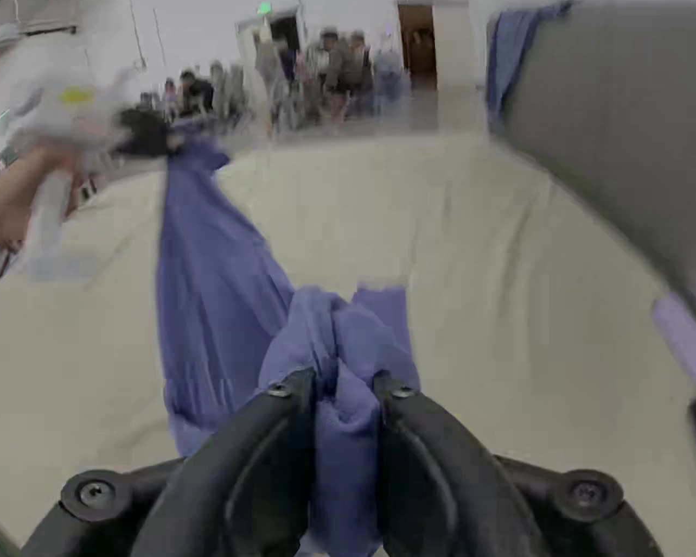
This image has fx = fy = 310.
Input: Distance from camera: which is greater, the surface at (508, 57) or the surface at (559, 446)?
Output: The surface at (508, 57)
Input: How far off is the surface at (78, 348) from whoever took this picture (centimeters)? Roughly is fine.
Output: 44 centimeters
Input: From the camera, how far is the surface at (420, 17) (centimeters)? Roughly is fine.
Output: 485 centimeters
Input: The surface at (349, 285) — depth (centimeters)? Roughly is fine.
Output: 52 centimeters
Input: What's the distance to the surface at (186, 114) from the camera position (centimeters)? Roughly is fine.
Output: 393 centimeters
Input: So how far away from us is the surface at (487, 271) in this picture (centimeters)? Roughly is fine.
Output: 51 centimeters
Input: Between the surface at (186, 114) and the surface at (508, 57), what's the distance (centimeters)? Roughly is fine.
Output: 479 centimeters
